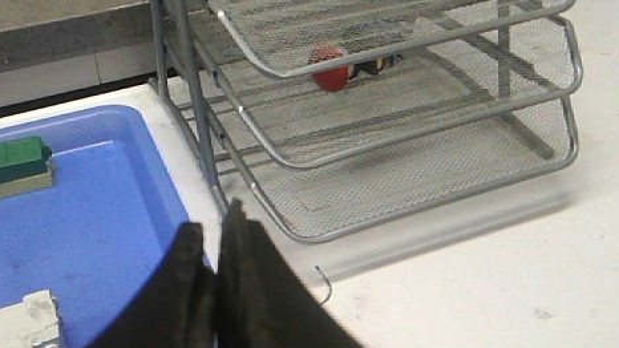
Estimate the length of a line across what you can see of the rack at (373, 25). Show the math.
Actual span ≈ 35.0 cm
Opposite edges: (158, 52), (562, 11)
Span in pixels = √((562 - 158)² + (52 - 11)²) = 406 px
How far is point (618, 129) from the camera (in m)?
0.59
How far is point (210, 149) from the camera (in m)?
0.53
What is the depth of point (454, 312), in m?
0.43
